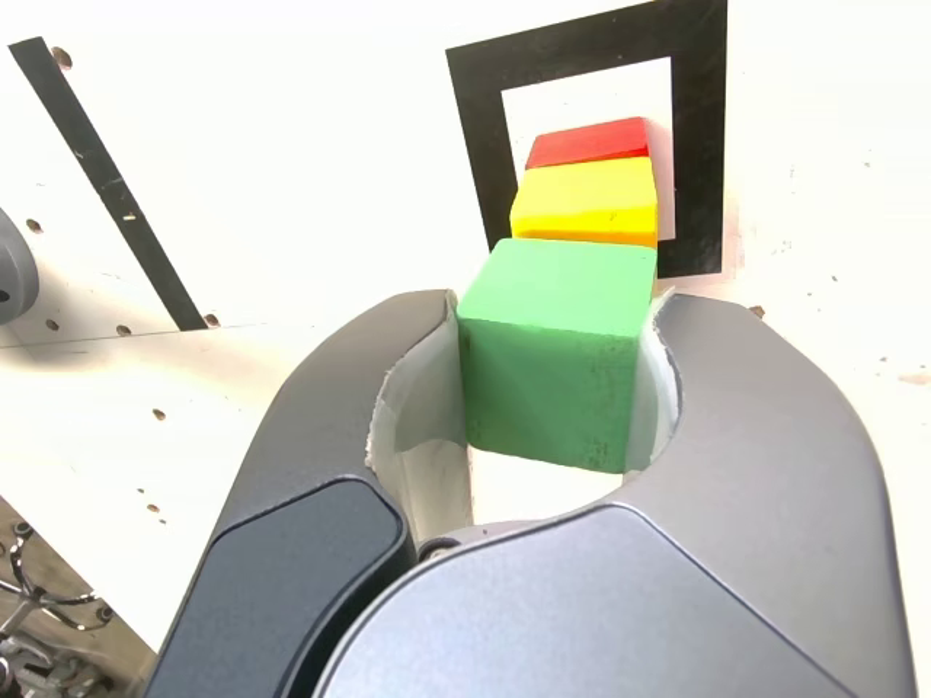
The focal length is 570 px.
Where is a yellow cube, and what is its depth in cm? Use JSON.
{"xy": [584, 202], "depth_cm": 15.9}
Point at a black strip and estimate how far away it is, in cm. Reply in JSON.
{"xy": [40, 69], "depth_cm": 24.8}
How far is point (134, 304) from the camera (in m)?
0.32
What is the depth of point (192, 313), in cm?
31.5
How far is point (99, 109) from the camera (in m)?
0.25
